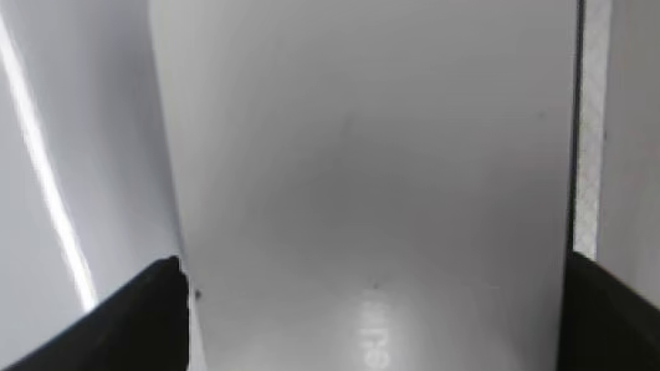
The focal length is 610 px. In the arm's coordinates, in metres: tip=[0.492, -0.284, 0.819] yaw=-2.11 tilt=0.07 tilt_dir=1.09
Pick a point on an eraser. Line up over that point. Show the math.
Eraser: pixel (368, 140)
Spot straight below the gripper: (364, 294)
Gap right in the image ≈ 0.001 m
Gap up in the image ≈ 0.039 m
Image right, in the arm's axes = (cos(yaw), sin(yaw)) = (cos(-2.11), sin(-2.11)) = (-0.513, -0.858)
Image up, in the arm's axes = (-sin(yaw), cos(yaw)) = (0.858, -0.513)
Move = gap right * image right + gap up * image up = 0.001 * (-0.513, -0.858) + 0.039 * (0.858, -0.513) = (0.033, -0.021) m
New position = tip + move = (0.492, -0.284) + (0.033, -0.021) = (0.525, -0.305) m
Length of the move = sqrt(0.033^2 + (-0.021)^2) = 0.039 m
Lined up before moving (within 0.02 m)? 0.039 >= 0.02, so no
